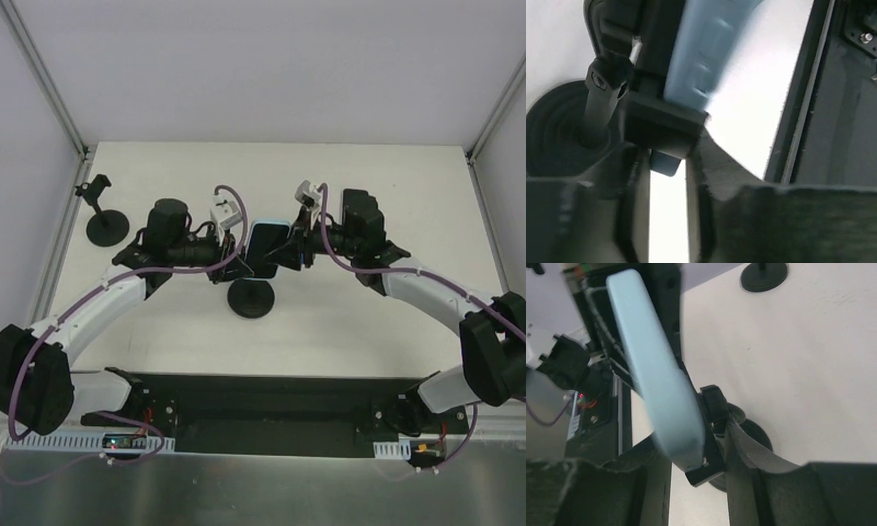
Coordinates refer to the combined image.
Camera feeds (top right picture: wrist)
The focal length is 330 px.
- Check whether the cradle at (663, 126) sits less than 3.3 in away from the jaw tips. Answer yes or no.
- yes
